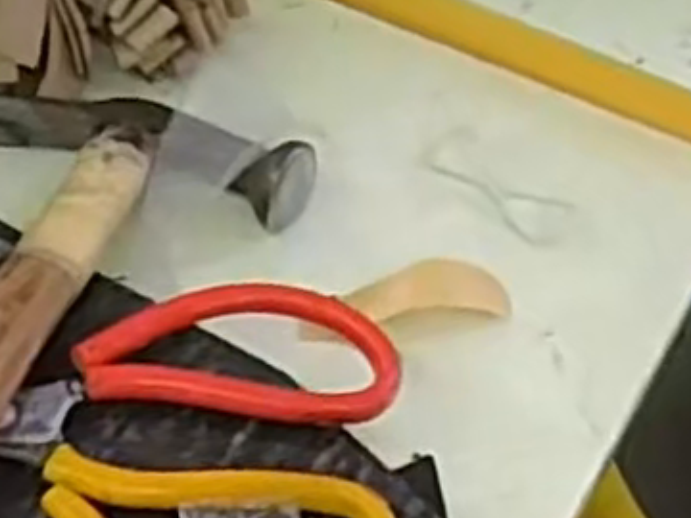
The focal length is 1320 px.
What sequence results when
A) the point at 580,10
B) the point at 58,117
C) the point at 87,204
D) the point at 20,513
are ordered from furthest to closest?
the point at 580,10, the point at 58,117, the point at 87,204, the point at 20,513

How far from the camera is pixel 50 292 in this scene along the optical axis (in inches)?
15.67

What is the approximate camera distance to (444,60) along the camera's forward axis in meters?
0.537

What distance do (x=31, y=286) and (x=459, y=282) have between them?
157 mm

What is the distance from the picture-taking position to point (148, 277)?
1.512 feet

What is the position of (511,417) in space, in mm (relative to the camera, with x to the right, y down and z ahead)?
(54, 51, 437)

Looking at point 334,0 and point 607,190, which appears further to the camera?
point 334,0

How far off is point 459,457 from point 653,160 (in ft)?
0.504

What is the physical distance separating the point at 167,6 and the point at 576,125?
0.540 ft

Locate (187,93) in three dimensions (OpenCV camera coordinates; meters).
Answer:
(-0.061, -0.064, 0.499)

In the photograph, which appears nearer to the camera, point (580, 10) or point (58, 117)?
point (58, 117)

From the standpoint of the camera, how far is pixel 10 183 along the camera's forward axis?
47.6 centimetres

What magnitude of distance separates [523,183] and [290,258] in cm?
9.5

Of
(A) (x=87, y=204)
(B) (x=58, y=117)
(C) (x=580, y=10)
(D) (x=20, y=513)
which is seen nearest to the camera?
(D) (x=20, y=513)

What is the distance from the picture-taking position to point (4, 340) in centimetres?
37.6

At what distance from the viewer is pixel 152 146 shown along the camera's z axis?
0.474m

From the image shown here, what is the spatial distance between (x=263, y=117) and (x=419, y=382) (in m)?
0.125

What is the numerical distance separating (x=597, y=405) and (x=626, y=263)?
0.203 ft

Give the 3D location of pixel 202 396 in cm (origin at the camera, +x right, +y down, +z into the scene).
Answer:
(-4.4, 4.3, 40.7)

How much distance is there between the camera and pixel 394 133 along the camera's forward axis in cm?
51.7

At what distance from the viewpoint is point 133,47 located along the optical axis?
492 mm

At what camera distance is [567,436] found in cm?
43.3

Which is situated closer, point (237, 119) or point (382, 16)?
point (237, 119)
